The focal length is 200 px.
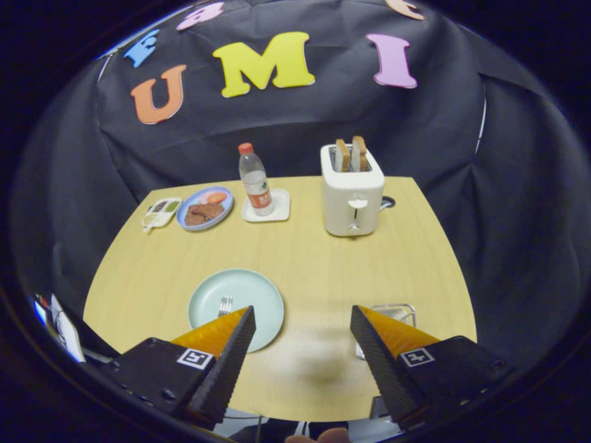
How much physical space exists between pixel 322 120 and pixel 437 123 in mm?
454

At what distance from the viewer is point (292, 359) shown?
0.267 m

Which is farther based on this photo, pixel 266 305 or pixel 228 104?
pixel 228 104

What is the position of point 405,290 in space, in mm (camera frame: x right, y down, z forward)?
(224, 163, 338)

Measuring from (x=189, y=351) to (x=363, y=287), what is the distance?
14.35 inches

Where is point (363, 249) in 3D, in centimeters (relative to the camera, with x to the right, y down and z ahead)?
(15.7, 7.4, 43.6)

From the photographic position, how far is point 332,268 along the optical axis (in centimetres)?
40.8

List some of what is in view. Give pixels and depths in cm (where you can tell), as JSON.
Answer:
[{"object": "square white coaster", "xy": [281, 205], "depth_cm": 57.6}, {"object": "round pale green plate", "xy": [250, 293], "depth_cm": 37.2}, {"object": "round blue plate", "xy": [205, 207], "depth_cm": 57.1}, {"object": "pale wooden table", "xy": [311, 258], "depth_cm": 43.4}, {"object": "square wire cutlery holder", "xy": [398, 311]}, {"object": "red cap", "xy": [246, 149], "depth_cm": 40.5}]

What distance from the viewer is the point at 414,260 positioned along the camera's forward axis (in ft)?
1.271

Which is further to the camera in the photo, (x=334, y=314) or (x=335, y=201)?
(x=335, y=201)

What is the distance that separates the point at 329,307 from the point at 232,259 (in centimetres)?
25.5

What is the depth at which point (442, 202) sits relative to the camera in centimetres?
75.3

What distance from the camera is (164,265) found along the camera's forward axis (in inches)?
17.43

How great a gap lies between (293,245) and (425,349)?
415mm

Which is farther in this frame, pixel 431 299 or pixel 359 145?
pixel 359 145

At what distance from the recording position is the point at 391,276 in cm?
37.1

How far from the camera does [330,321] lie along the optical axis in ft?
1.045

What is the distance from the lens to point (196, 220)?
1.775ft
